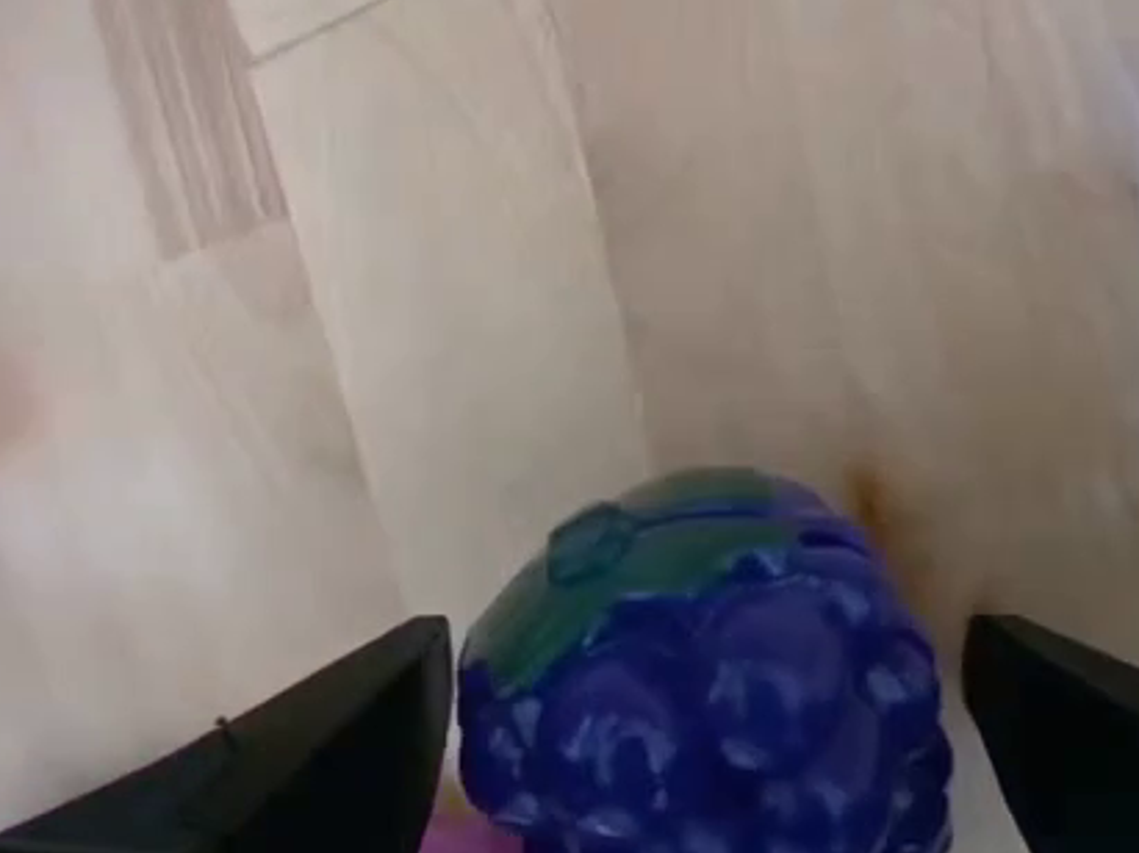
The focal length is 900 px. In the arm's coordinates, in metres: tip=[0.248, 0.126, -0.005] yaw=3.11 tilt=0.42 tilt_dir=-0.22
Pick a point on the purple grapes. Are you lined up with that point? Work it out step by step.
Purple grapes: pixel (705, 721)
Going straight down, the gripper lands at: (710, 651)
Offset right in the image: about 0.010 m
Offset up in the image: about 0.008 m, ignoring height (the point only appears below the landing spot because of the viewpoint)
Image right, in the arm's axes = (cos(yaw), sin(yaw)) = (cos(3.11), sin(3.11)) = (-1.000, 0.032)
Image up, in the arm's axes = (-sin(yaw), cos(yaw)) = (-0.032, -1.000)
Move = offset right * image right + offset up * image up = 0.010 * (-1.000, 0.032) + 0.008 * (-0.032, -1.000) = (-0.010, -0.008) m
Target = tip + move = (0.248, 0.126) + (-0.010, -0.008) = (0.238, 0.118) m
Distance to move = sqrt((-0.010)^2 + (-0.008)^2) = 0.013 m
Lined up (within 0.02 m)? 0.013 < 0.02, so yes
